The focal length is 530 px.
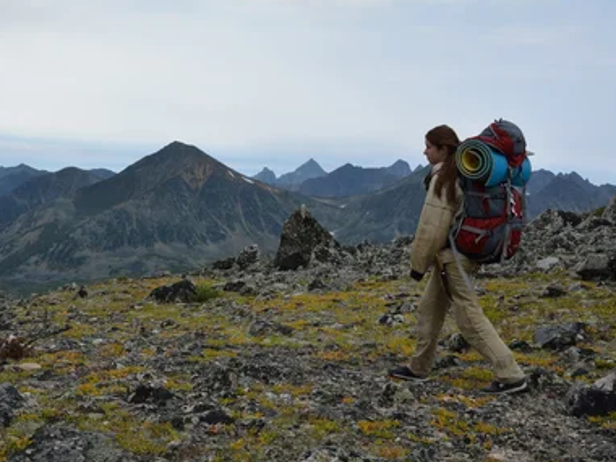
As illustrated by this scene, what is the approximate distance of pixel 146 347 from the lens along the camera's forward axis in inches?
547

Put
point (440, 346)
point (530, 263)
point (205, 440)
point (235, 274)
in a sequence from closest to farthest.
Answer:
point (205, 440)
point (440, 346)
point (530, 263)
point (235, 274)

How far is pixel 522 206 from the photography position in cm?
1020

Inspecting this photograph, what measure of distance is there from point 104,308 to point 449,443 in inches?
660

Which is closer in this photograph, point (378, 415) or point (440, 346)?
point (378, 415)

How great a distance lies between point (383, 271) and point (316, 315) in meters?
9.16

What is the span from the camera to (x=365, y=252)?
34.7 metres

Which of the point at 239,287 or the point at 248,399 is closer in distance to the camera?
the point at 248,399

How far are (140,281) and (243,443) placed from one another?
2544 cm

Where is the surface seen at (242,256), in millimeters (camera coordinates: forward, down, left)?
(36001, 1774, 4547)

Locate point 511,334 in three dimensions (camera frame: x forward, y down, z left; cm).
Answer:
(1468, 269, -524)

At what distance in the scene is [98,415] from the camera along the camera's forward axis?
8547 mm

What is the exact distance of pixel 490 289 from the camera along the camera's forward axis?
2061 centimetres

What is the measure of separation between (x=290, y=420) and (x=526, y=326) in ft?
29.5

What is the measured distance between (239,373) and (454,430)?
4520mm

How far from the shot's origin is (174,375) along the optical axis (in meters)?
11.1

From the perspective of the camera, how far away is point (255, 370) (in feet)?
37.5

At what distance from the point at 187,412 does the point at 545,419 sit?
576cm

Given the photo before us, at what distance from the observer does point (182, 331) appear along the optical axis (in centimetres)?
1634

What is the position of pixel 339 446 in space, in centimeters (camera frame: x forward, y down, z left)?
(769, 301, -41)

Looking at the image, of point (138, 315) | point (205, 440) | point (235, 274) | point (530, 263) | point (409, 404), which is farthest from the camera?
point (235, 274)

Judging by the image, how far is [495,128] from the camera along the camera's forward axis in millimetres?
9743

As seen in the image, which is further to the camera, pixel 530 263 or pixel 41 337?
pixel 530 263
